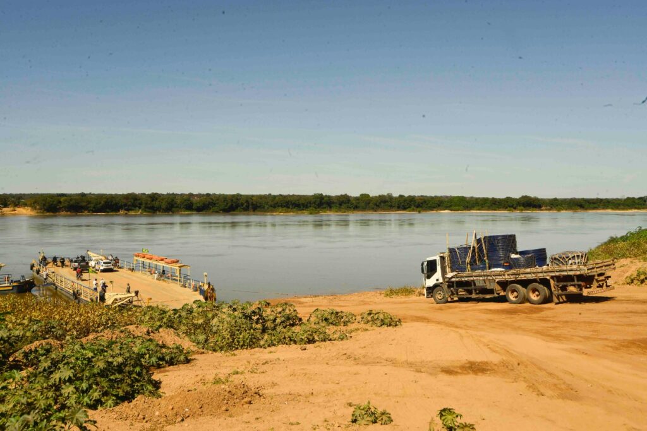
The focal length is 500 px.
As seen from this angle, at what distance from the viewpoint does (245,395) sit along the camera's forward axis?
39.2 feet

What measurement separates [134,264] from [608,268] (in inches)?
1637

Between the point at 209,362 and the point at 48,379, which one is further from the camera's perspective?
the point at 209,362

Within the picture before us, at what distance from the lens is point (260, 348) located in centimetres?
1764

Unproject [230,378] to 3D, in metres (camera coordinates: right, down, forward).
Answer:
(-2.54, 4.43, 13.60)

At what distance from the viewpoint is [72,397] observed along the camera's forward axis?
1041cm

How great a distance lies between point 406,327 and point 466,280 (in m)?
9.54

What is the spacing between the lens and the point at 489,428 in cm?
1035

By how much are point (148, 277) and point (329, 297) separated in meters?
17.1

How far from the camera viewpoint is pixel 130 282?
137 ft

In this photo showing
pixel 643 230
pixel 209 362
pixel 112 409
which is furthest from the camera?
pixel 643 230

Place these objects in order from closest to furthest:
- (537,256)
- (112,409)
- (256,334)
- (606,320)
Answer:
(112,409)
(256,334)
(606,320)
(537,256)

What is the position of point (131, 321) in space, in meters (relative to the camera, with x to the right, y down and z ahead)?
(-8.15, 4.51, 21.14)

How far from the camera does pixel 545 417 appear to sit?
1116cm

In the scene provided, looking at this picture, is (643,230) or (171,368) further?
(643,230)

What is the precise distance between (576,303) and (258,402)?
20720 millimetres

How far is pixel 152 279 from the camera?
4369 centimetres

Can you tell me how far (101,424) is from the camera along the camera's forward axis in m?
10.0

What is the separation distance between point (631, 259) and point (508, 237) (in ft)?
46.8

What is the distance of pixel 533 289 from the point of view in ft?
85.6

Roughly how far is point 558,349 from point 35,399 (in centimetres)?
1494

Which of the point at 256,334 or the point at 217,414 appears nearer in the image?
the point at 217,414

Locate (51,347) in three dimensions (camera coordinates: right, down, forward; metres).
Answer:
(-7.46, 3.63, 13.69)
